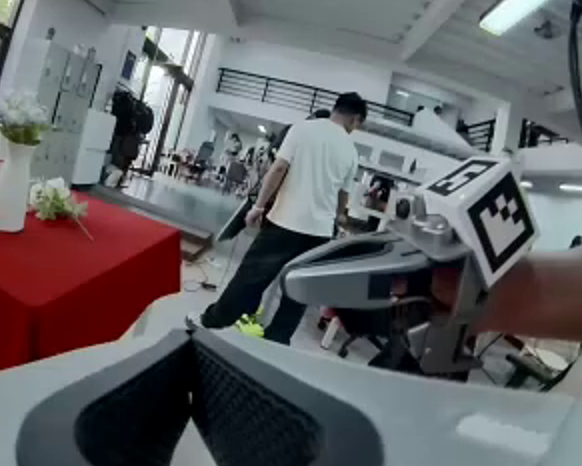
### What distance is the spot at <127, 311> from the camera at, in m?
0.76 metres

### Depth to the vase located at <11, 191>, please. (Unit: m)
0.53 metres

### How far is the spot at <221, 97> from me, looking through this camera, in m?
4.58 metres

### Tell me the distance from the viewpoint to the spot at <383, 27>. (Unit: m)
2.92 metres

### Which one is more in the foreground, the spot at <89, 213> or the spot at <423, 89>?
The spot at <89, 213>

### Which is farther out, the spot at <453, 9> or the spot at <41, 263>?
The spot at <453, 9>

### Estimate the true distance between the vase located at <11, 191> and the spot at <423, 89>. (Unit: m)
5.95 metres

